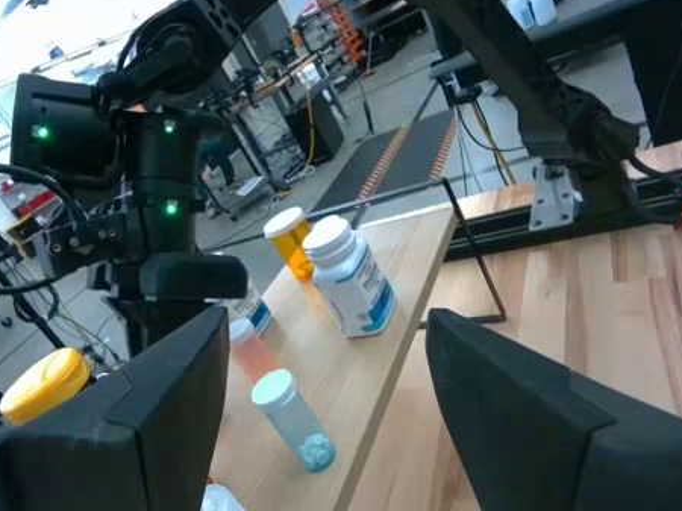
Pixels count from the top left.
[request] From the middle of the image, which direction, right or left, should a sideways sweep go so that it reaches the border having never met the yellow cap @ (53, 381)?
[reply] right
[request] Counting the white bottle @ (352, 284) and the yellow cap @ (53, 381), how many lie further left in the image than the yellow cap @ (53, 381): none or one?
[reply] none
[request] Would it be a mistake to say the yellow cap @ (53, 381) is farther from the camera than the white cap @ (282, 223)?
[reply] yes
